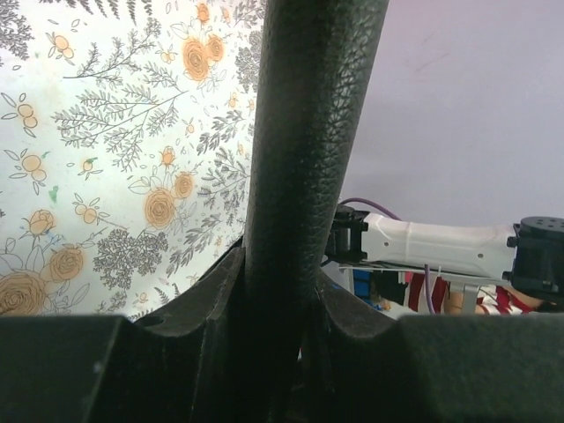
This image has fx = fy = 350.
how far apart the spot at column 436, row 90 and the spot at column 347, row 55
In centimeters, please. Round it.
About 71 cm.
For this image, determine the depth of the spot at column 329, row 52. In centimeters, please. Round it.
Its depth is about 6 cm.
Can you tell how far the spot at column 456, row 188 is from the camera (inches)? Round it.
Looks like 30 in.
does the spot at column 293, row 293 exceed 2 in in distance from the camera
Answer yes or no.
Yes.
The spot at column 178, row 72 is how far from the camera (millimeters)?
364 mm from the camera.
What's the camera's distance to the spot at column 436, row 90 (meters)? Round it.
About 0.67 m from the camera.
